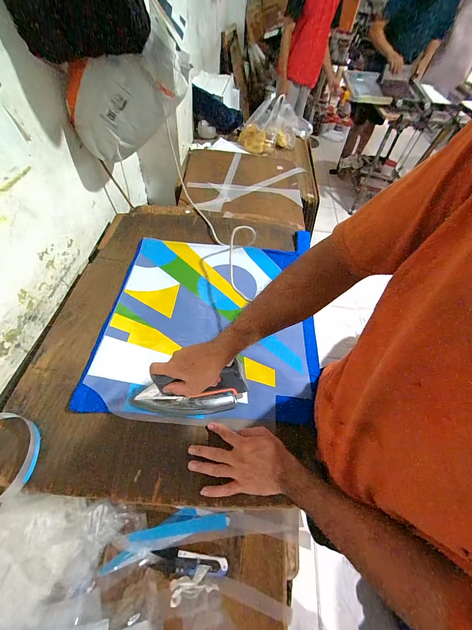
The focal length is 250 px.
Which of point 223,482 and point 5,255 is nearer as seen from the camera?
point 223,482

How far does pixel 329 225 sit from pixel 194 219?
1765 mm

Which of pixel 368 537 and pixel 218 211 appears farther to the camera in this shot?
pixel 218 211

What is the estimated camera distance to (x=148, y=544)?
0.409 meters

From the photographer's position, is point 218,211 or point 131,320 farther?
point 218,211

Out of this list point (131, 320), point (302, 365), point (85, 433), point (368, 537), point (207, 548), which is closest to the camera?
point (368, 537)

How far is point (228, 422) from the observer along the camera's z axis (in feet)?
1.645

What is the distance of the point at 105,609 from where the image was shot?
37.2cm

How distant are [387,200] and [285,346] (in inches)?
14.18

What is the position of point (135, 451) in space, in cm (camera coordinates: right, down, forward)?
(-18.3, 24.9, 46.3)

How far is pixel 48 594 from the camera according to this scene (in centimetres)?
37.1

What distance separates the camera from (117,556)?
0.403m

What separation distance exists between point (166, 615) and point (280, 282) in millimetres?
509

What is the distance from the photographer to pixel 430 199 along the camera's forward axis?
0.240 metres

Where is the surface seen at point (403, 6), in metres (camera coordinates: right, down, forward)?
(1.158, -2.129, 1.756)

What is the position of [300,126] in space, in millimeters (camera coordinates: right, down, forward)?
(292, -856, 1154)

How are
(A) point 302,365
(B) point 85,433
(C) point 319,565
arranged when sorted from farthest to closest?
(C) point 319,565 > (A) point 302,365 > (B) point 85,433

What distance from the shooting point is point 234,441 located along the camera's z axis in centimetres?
44.8

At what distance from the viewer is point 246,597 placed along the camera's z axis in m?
0.388

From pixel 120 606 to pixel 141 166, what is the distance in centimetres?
128.1

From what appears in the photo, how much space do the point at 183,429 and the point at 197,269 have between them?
43.2cm

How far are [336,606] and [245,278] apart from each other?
1.292 m

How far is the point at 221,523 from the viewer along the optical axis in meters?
0.441
